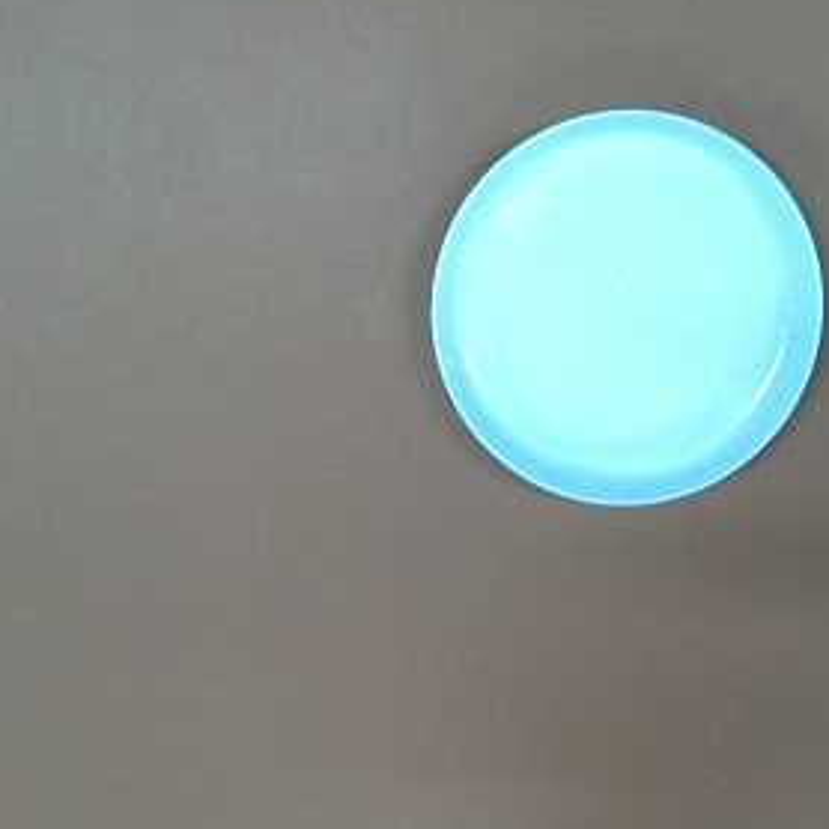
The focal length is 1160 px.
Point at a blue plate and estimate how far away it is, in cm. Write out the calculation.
Pixel: (627, 278)
Edges: (629, 111), (629, 505)
Size in pixels = 505 − 111 = 394 px
Physical size ≈ 18.5 cm
Distance = focal length × physical size / size in pixels = 1160 × 18.5 / 394 = 54.5 cm
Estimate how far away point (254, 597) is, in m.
0.615
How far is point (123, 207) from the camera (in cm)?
56.2
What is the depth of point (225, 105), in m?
0.547
